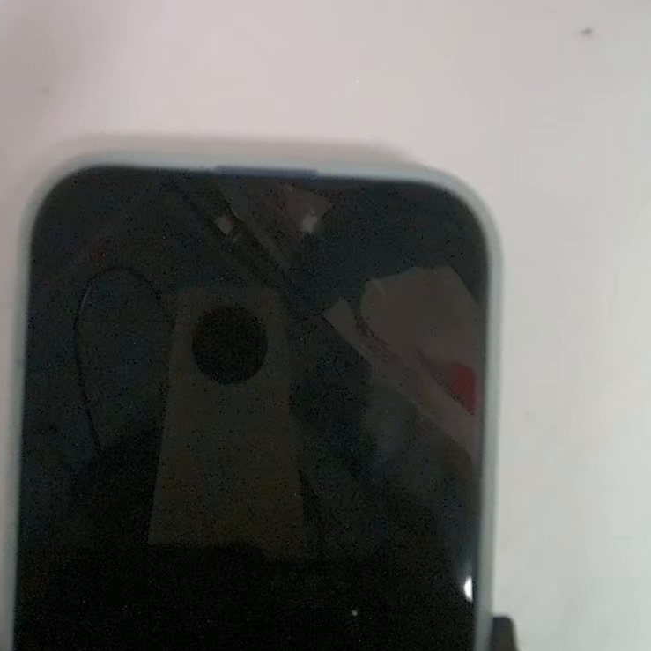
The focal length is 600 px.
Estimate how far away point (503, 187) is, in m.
0.10
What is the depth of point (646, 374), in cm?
10.5
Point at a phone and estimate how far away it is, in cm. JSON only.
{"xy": [243, 636], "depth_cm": 9.1}
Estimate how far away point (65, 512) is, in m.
0.09
